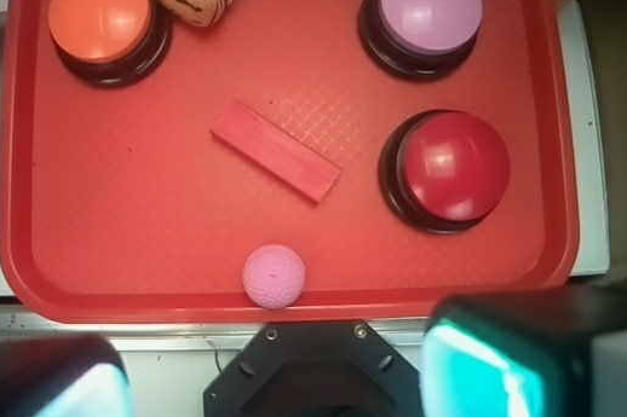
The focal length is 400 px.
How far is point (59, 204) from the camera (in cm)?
28.2
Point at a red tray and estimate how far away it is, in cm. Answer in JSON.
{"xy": [133, 216], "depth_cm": 28.2}
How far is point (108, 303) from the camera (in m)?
0.274
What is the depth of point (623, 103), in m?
0.278
